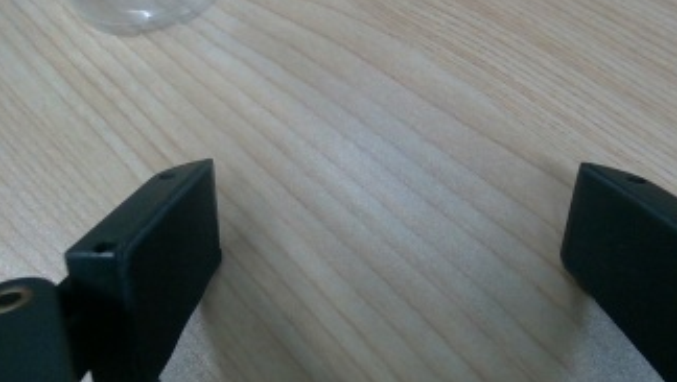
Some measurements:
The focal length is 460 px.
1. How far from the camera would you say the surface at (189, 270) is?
8.7 centimetres
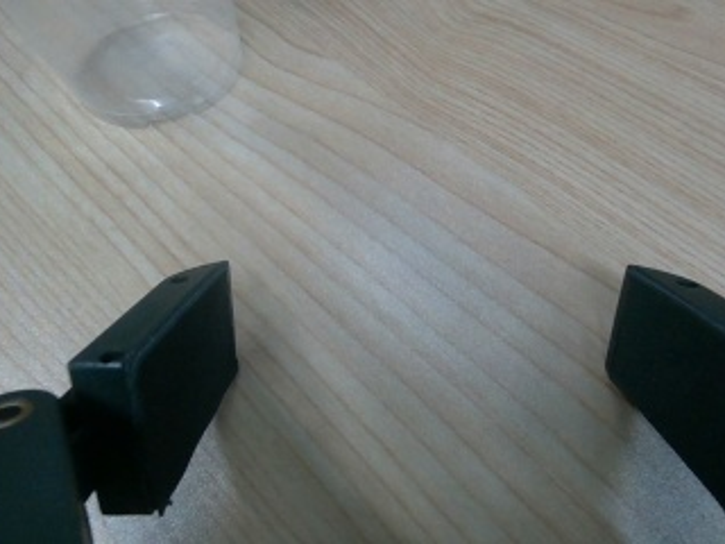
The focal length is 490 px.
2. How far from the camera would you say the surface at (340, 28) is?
18.2 centimetres
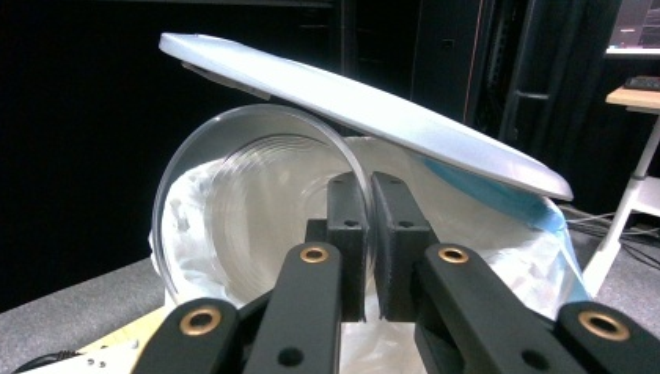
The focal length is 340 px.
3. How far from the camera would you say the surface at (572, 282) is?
15.4 centimetres
